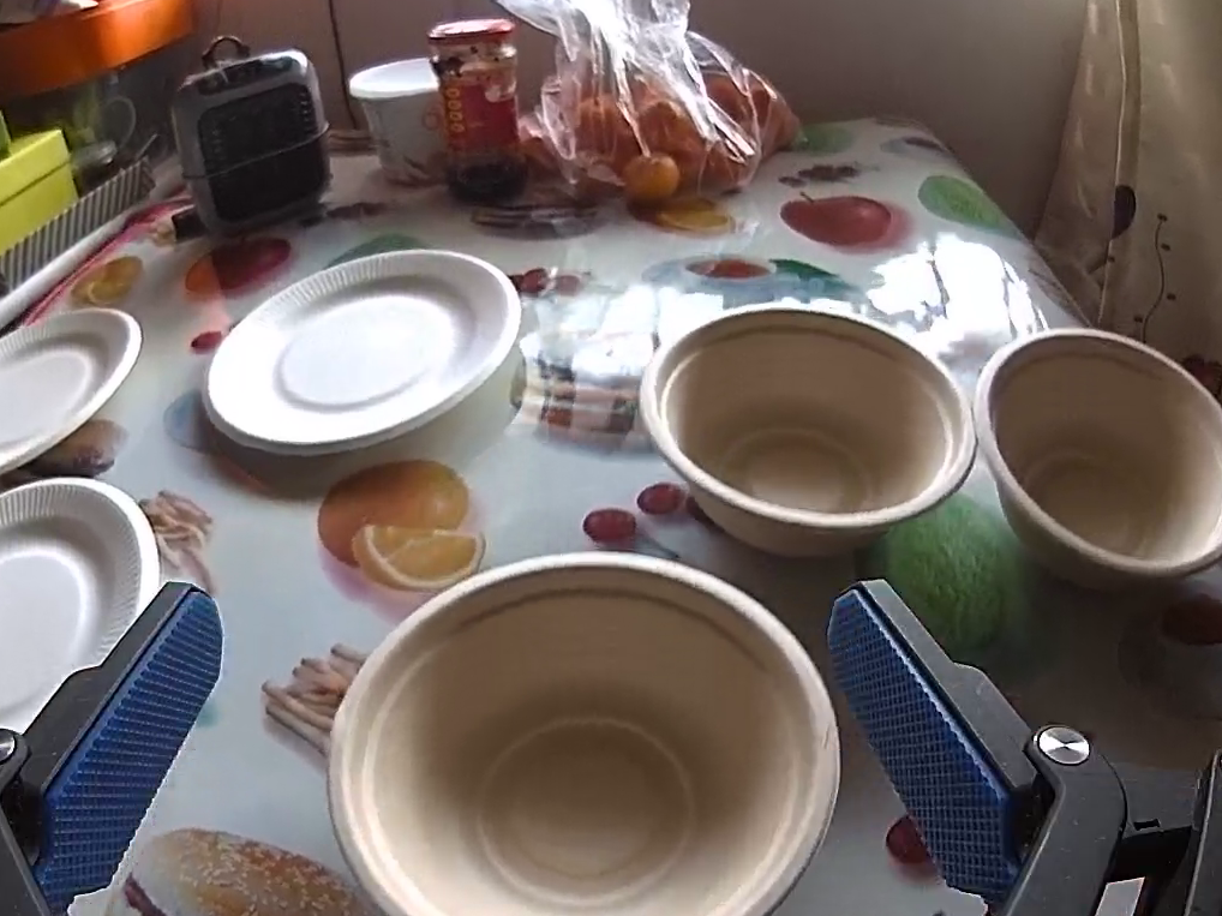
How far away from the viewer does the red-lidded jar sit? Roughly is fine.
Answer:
Approx. 0.49 m.
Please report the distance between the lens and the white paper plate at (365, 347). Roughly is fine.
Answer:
Approx. 0.40 m.
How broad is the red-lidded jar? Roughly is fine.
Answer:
Approx. 0.06 m.
